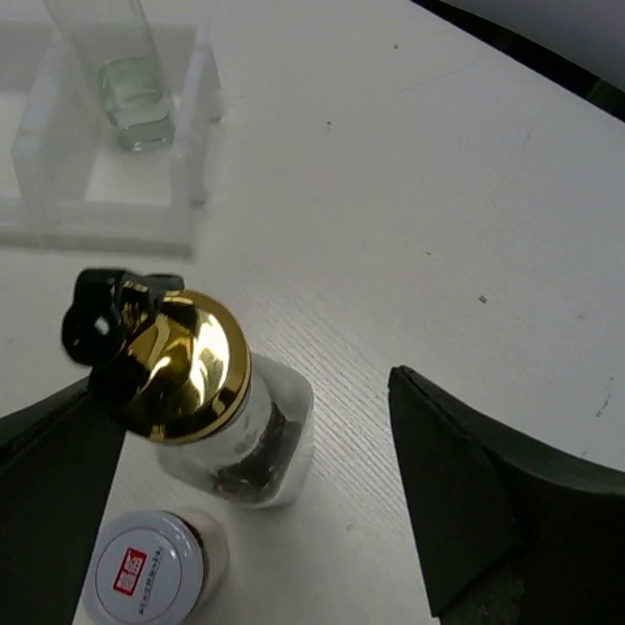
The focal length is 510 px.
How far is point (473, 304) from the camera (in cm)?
39.3
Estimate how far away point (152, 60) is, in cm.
42.9
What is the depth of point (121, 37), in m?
0.419
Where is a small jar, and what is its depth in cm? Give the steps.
Position in the image: (223, 410)
Edge pixels: (143, 436), (240, 328)
Size in the image = sqrt((240 - 143)^2 + (436 - 328)^2) = 145 px
Real size: about 3.1 cm
Depth = focal length * real size / size in the image = 510 * 3.1 / 145 = 10.9 cm
